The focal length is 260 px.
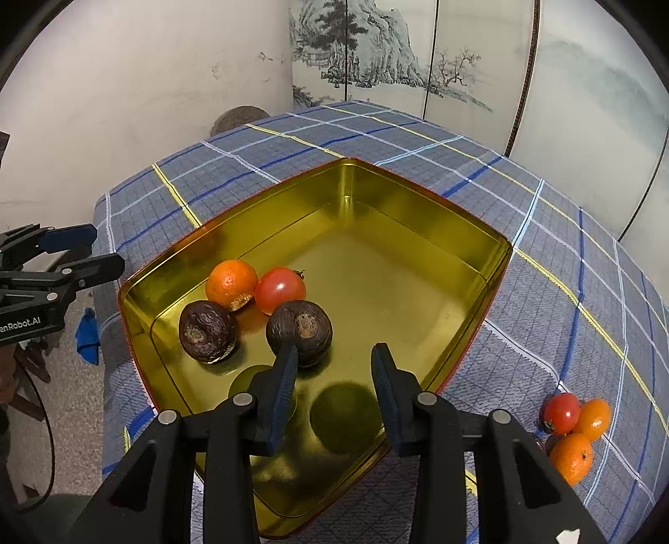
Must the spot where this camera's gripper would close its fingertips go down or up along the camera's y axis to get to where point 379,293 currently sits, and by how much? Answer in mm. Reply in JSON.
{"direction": "up", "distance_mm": 30}

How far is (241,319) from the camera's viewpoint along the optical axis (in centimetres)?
17.2

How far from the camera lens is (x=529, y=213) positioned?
27.4 centimetres

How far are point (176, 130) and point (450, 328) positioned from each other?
1.665 metres

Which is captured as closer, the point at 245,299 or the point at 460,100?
the point at 245,299

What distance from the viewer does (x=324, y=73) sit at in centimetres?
112.1

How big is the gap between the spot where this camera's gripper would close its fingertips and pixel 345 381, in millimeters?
30

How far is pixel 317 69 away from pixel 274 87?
0.367 m

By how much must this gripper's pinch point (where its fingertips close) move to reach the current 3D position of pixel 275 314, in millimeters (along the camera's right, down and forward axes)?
(-33, -19, 11)

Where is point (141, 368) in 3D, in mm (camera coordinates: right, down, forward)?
(-97, 43, 99)

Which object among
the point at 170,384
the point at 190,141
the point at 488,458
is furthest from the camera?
the point at 190,141

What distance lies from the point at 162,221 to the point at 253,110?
148.9 cm

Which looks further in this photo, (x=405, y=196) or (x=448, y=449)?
(x=405, y=196)

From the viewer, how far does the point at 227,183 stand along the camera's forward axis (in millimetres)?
293

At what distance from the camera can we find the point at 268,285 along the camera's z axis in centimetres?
15.8

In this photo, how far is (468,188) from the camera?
297 millimetres

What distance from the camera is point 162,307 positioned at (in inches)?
6.60

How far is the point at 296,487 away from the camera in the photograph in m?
0.107

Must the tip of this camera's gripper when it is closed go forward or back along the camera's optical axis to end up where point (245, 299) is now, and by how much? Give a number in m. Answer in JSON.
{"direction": "forward", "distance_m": 0.031}

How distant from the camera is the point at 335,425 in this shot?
0.131m

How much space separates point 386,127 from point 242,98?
1.372 metres

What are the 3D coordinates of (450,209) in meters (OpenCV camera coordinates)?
(0.096, -0.060, 0.188)

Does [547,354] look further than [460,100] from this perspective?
No

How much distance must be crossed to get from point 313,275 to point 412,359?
9.6 centimetres

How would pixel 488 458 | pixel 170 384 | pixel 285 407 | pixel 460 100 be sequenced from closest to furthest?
pixel 488 458 < pixel 285 407 < pixel 170 384 < pixel 460 100

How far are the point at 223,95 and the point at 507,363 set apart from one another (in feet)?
5.813

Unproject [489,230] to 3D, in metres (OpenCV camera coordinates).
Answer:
(0.121, -0.041, 0.168)
